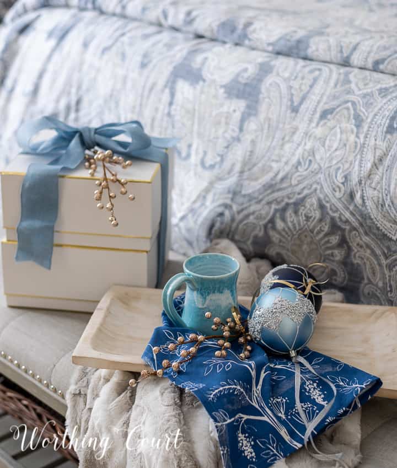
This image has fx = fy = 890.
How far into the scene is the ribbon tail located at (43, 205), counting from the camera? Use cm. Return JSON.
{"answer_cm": 136}
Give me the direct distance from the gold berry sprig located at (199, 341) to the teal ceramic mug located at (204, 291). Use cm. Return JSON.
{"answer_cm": 7}
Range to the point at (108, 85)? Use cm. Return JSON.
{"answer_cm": 183}
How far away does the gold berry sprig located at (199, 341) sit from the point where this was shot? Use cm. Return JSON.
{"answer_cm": 122}
